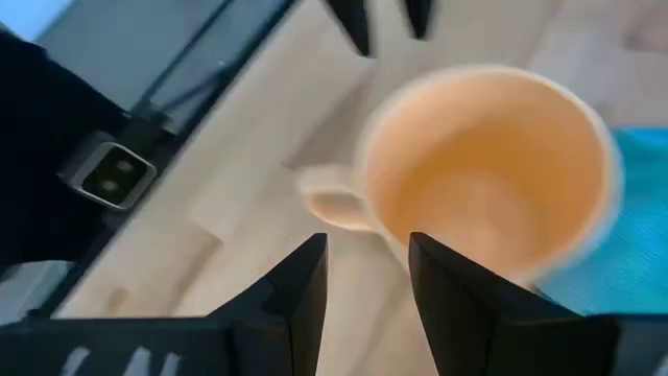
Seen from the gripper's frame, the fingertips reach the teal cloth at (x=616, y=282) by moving 10.0 centimetres to the right, 2.7 centimetres down and 1.6 centimetres forward.
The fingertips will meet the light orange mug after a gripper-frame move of 6.7 centimetres to the right, 0.1 centimetres up and 7.6 centimetres forward.
